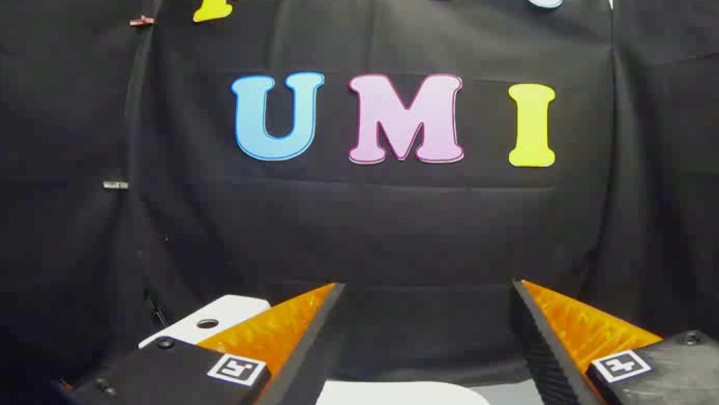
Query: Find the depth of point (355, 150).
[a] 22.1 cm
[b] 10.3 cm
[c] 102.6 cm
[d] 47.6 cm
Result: [c] 102.6 cm
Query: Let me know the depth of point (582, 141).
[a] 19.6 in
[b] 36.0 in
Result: [b] 36.0 in
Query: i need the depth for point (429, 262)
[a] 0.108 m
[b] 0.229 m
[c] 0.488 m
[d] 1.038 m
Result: [d] 1.038 m
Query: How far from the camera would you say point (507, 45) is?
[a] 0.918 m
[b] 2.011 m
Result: [a] 0.918 m
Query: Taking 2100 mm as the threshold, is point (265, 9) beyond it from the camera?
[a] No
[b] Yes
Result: [a] No
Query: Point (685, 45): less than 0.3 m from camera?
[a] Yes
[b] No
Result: [b] No
